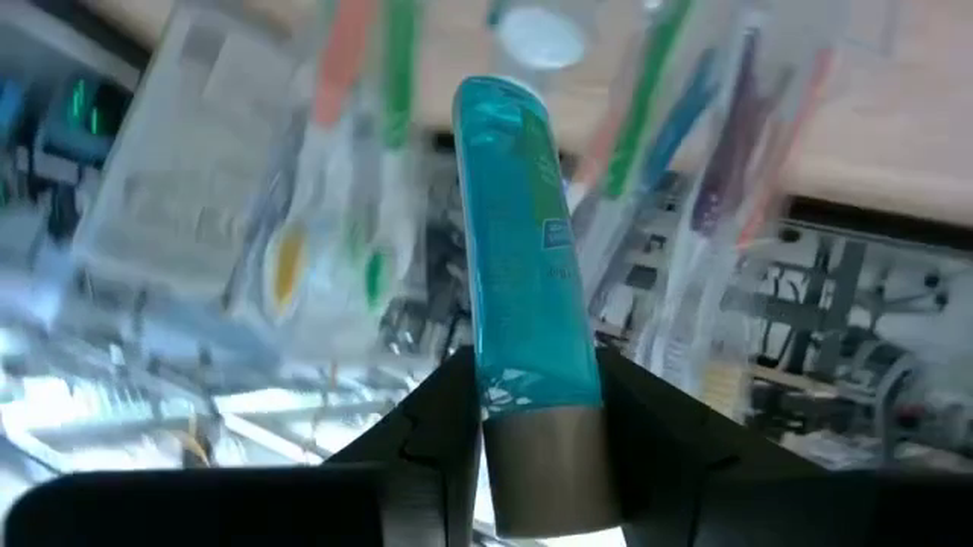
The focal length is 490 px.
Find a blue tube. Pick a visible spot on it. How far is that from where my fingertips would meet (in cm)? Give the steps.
Where the fingertips would meet: pixel (536, 364), depth ~ 11.0 cm
Blue tube: pixel (532, 331), depth ~ 8.2 cm
Ahead = object depth - fingertip depth = 8.2 - 11.0 = -2.8 cm
Right of the fingertips ~ -0.3 cm
Down from the fingertips ~ -1.0 cm
Distance = sqrt(ahead**2 + right**2 + down**2) = sqrt((-2.8)**2 + (-0.3)**2 + (-1.0)**2) = 3.0 cm
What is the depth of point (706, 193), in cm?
15.4
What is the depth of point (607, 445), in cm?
8.2
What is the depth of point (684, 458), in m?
0.06
